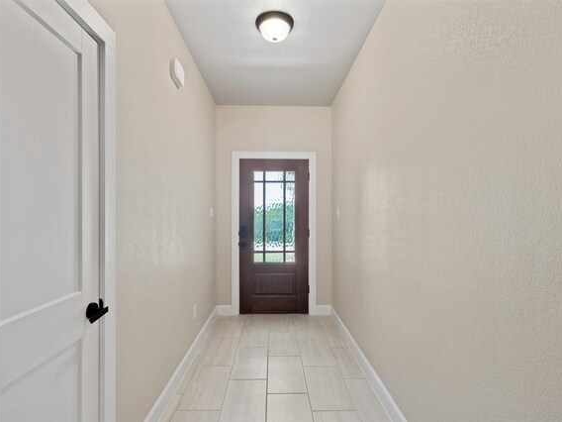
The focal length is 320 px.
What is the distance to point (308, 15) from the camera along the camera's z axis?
7.36ft

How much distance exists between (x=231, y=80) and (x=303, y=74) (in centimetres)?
74

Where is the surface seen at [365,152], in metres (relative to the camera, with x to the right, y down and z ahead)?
(0.67, -0.47, 2.58)

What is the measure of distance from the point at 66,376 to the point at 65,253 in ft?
1.40

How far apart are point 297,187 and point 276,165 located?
376 mm

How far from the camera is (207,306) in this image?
137 inches

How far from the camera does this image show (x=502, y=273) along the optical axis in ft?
3.45

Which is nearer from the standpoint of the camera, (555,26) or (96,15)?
(555,26)

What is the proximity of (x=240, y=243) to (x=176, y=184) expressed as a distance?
1.81 m

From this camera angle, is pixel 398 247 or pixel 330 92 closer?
pixel 398 247

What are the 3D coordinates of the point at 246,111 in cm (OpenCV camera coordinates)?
(-43, -124, 404)

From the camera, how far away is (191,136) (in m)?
2.81

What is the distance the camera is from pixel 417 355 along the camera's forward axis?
5.41 ft

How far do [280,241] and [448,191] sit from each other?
9.25 feet

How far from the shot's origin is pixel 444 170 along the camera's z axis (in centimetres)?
140

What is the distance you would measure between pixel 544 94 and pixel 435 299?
92 centimetres

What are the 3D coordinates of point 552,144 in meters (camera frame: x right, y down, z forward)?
(0.72, -0.18, 0.87)

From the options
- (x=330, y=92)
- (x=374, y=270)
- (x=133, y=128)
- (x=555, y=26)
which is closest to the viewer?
(x=555, y=26)

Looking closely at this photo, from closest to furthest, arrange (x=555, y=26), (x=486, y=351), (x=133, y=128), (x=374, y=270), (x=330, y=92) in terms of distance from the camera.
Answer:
1. (x=555, y=26)
2. (x=486, y=351)
3. (x=133, y=128)
4. (x=374, y=270)
5. (x=330, y=92)

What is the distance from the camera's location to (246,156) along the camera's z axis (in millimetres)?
4021

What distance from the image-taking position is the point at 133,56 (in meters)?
1.62

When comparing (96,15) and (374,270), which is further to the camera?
(374,270)

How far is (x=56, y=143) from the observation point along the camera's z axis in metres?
1.07
